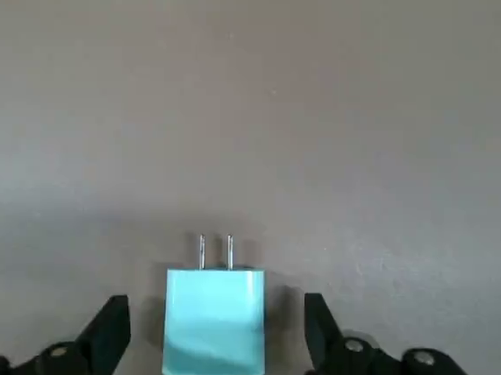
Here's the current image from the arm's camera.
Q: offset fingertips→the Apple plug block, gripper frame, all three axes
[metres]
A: 0.001 m to the left; 0.005 m down; 0.016 m back
